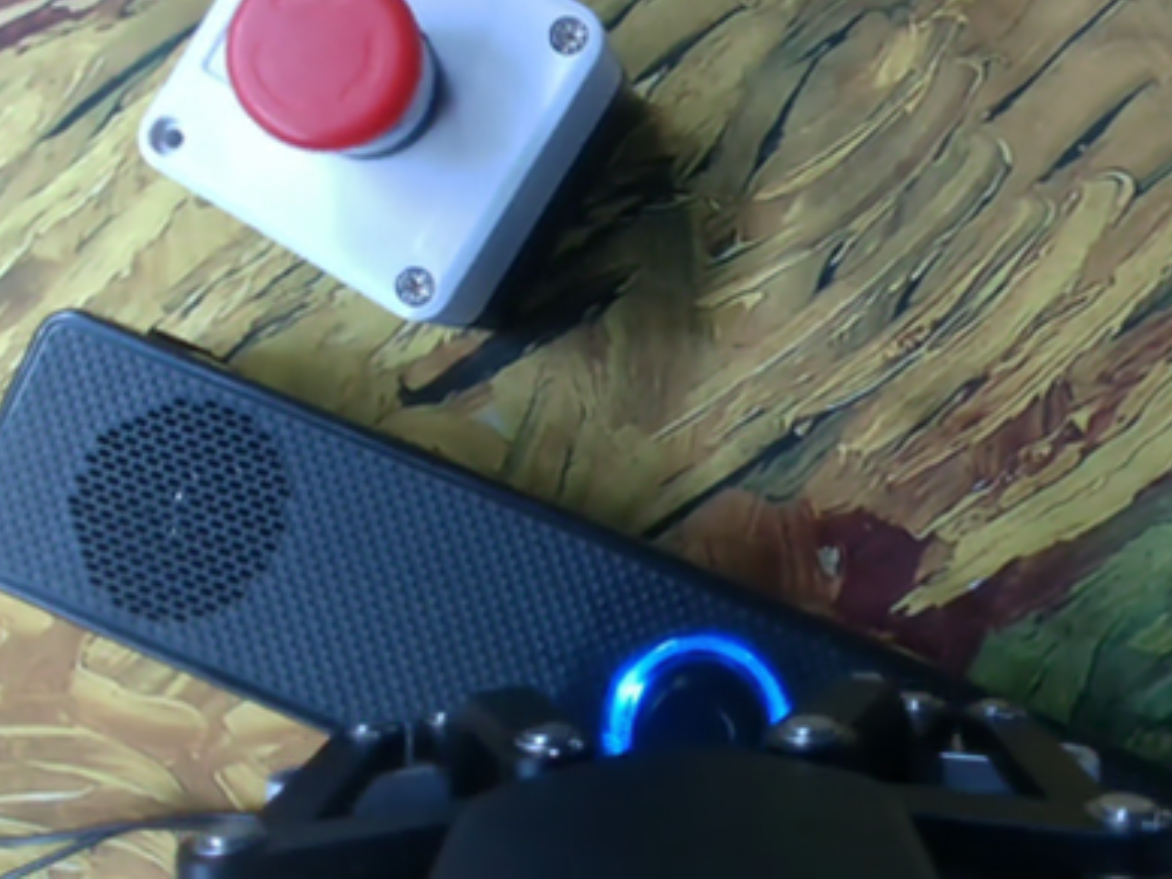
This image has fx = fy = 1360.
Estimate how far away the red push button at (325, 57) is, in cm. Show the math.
Actual size ≈ 3.3 cm
Opposite edges: (233, 88), (417, 27)
Apparent size = √((417 - 233)² + (88 - 27)²) = 194 px
Distance = focal length × actual size / apparent size = 1360 × 3.3 / 194 = 23.1 cm
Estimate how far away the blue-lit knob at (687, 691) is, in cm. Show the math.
Actual size ≈ 3.3 cm
Opposite edges: (608, 697), (779, 685)
Apparent size = √((779 - 608)² + (697 - 685)²) = 171 px
Distance = focal length × actual size / apparent size = 1360 × 3.3 / 171 = 26.2 cm
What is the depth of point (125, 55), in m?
0.34
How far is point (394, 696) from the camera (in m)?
0.27
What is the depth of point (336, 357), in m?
0.33
